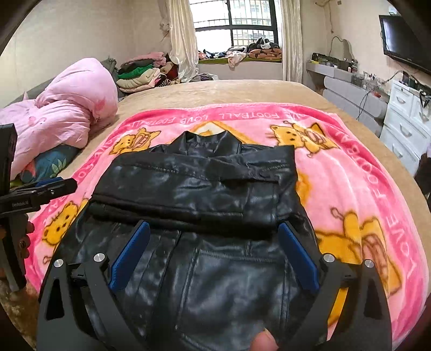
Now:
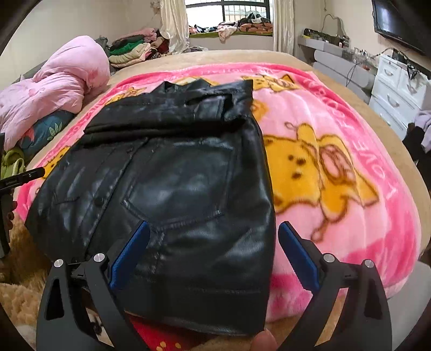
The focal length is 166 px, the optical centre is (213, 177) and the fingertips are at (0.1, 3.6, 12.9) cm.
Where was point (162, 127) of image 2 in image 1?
[196, 221]
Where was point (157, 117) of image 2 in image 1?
[191, 209]
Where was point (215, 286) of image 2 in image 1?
out of view
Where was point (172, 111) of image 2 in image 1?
[209, 200]
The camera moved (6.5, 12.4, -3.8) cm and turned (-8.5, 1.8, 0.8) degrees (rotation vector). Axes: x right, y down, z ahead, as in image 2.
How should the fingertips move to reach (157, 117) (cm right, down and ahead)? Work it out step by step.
Match in image 1: (191, 209)
Lens distortion: too large to triangulate
Depth ≈ 28.7 cm
Right of the camera ≈ -10.6 cm
Down from the camera ≈ -11.5 cm
Offset = (right, down, depth) - fingertips = (-10.6, -11.5, 28.7) - (0.1, 3.6, 12.9) = (-10.7, -15.1, 15.8) cm
Between the fingers? no
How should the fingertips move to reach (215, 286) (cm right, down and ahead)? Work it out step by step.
Match in image 1: out of view, so can't triangulate
Depth ≈ 11.5 cm
Right of the camera ≈ 0.1 cm
Down from the camera ≈ 8.8 cm
Offset = (right, down, depth) - fingertips = (0.1, 8.8, 11.5) - (0.1, 3.6, 12.9) = (0.0, 5.2, -1.4) cm
Between the fingers? no
